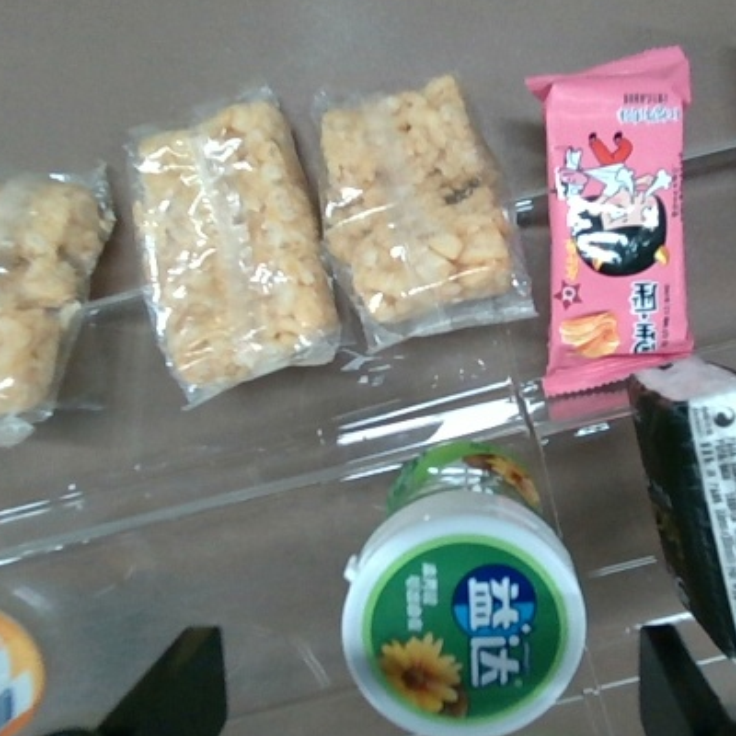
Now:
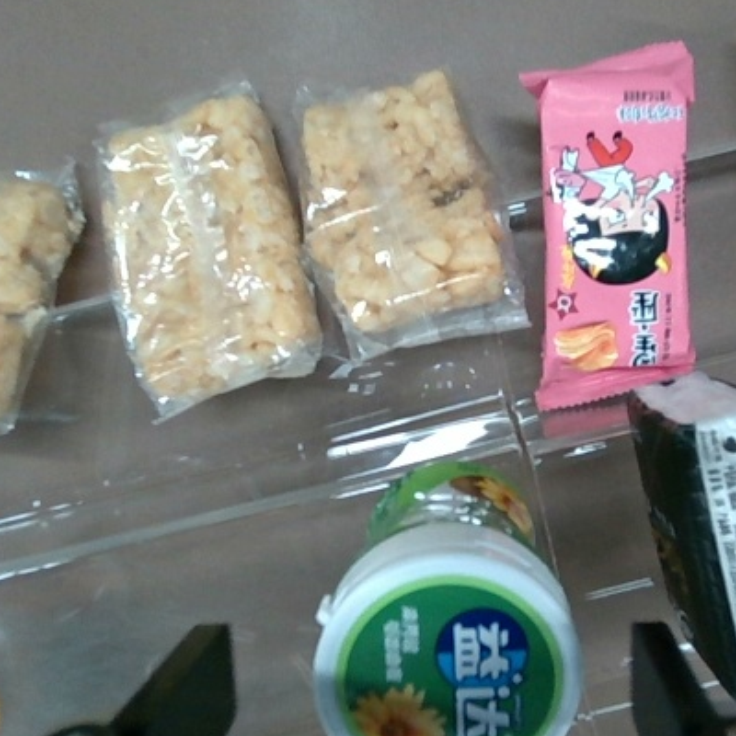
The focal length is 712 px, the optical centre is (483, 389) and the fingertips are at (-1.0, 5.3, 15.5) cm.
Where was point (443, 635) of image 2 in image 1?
[459, 588]
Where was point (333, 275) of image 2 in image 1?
[351, 269]
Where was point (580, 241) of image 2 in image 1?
[583, 236]
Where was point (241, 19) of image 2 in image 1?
[262, 28]
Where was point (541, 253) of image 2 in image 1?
[547, 247]
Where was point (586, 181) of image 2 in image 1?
[588, 179]
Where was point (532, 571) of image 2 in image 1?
[540, 532]
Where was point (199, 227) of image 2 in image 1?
[225, 225]
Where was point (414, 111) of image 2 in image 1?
[426, 114]
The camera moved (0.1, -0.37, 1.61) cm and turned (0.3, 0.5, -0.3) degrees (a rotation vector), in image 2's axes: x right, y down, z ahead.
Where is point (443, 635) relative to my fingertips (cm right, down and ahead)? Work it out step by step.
In image 1: (459, 588)
Lens distortion: small
Without the rotation = (459, 588) rotated by (-0.3, -0.5, 0.3) degrees = (452, 592)
Shift in y = 592 - 635 = -43 px
Pixels from centre = 592 - 389 = 203 px
Depth = (focal length * move down - pixels from centre * move ahead) / shift = (712 * (-0.37) - 203 * 1.61) / (-43) = (-263.44 - 326.83) / (-43) = -590.27 / (-43) = 13.7 cm
Right of the camera = (x - centre x) * depth / focal length = (443 - 483) * 13.7 / 712 = -0.8 cm
Down from the camera = (y - centre y) * depth / focal length = (635 - 389) * 13.7 / 712 = 4.7 cm
From the fingertips = (right, down, depth) - fingertips = (-0.8, 4.7, 13.7) - (-1.0, 5.3, 15.5) = (0.2, -0.6, -1.8) cm
Would the fingertips close on that exact spot? yes
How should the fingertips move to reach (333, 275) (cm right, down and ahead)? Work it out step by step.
In image 1: (351, 269)
Lens distortion: small, but the point shifts too little to triangulate reliably
Depth by eye: about 25.1 cm
Right of the camera = (x - centre x) * depth / focal length = (333 - 483) * 25.1 / 712 = -5.3 cm
Down from the camera = (y - centre y) * depth / focal length = (275 - 389) * 25.1 / 712 = -4.0 cm
From the fingertips = (right, down, depth) - fingertips = (-5.3, -4.0, 25.1) - (-1.0, 5.3, 15.5) = (-4.3, -9.3, 9.6) cm
Would the fingertips close on that exact spot? no
